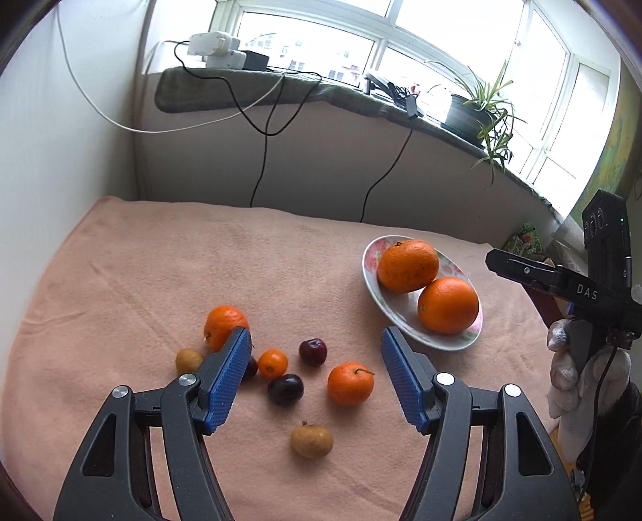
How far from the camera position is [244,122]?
363mm

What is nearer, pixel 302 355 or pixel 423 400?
pixel 423 400

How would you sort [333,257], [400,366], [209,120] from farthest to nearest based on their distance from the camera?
[209,120] → [333,257] → [400,366]

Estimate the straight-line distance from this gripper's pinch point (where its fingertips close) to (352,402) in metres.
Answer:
0.085

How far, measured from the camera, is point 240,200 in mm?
466

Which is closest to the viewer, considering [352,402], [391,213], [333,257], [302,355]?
[352,402]

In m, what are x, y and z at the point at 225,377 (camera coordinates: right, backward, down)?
(-0.034, -0.081, 0.041)

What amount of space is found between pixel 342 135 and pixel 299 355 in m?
0.388

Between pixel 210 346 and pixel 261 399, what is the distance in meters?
0.057

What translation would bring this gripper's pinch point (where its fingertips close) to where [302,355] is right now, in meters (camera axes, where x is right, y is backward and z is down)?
(-0.011, -0.067, 0.040)

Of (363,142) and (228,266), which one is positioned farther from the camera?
(363,142)

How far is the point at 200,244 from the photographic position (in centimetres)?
26.7

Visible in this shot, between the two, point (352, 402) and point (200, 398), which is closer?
point (200, 398)

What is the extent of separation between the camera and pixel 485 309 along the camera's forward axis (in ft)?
1.055

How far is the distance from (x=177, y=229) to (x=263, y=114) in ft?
0.809

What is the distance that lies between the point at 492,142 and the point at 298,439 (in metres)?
0.596

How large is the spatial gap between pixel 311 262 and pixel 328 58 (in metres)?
1.152

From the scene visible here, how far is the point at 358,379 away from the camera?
170mm

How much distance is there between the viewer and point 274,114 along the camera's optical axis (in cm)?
36.5

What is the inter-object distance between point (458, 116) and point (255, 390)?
2.371ft

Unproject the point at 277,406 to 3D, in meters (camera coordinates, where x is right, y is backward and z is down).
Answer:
(-0.030, -0.166, 0.108)

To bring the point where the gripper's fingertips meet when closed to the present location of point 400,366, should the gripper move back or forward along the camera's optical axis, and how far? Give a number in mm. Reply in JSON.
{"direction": "back", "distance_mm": 42}

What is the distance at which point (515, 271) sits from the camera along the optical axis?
5.63 inches

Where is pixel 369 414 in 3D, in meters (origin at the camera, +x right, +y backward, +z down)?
(0.045, -0.177, 0.124)

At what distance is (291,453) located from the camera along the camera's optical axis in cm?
14.1

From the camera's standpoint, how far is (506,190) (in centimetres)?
57.2

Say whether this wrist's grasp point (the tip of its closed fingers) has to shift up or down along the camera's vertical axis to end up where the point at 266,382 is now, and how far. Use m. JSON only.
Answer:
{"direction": "down", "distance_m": 0.058}
